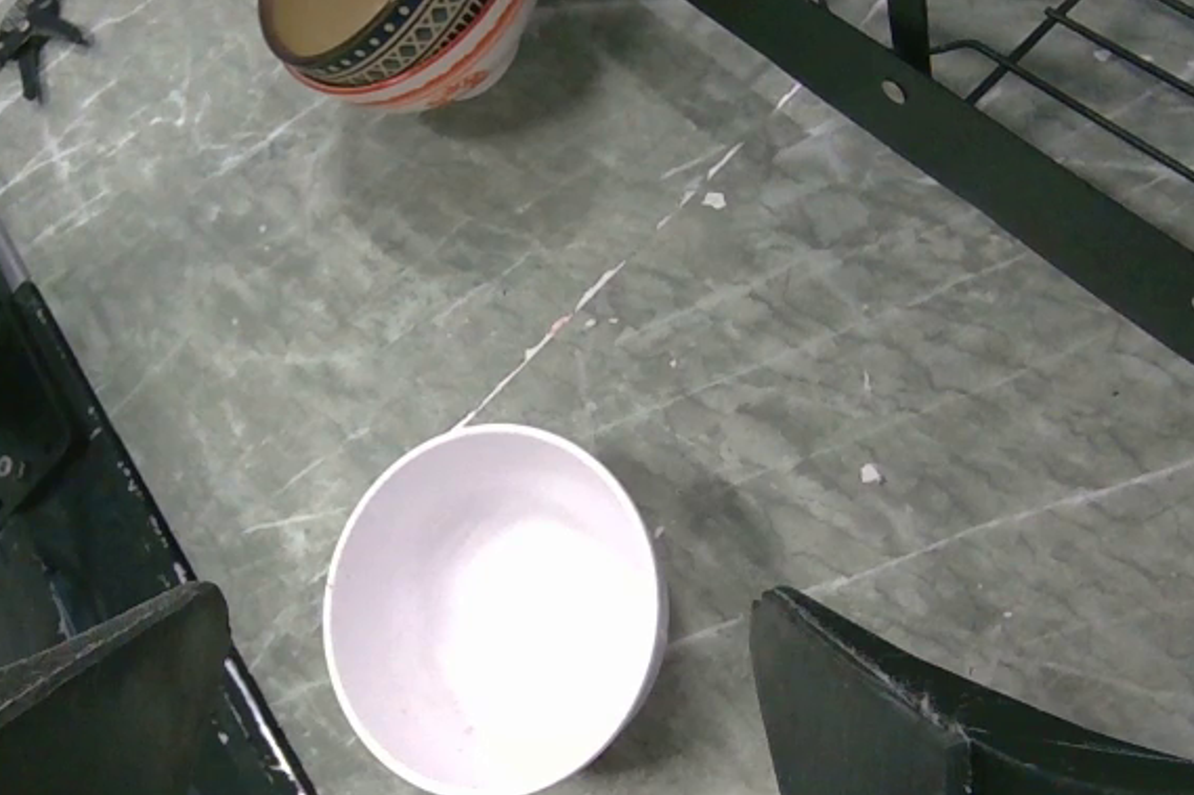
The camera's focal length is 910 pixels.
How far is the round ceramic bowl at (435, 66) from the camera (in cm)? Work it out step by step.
Physical span ~ 8.3 cm
Opposite edges: (293, 75), (520, 34)
Apparent span = sqrt((520 - 293)**2 + (75 - 34)**2) = 231 px
Depth = focal length * physical span / apparent span = 910 * 8.3 / 231 = 32.7 cm
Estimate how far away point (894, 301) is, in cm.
28.6
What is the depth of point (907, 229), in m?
0.29
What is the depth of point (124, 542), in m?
0.41
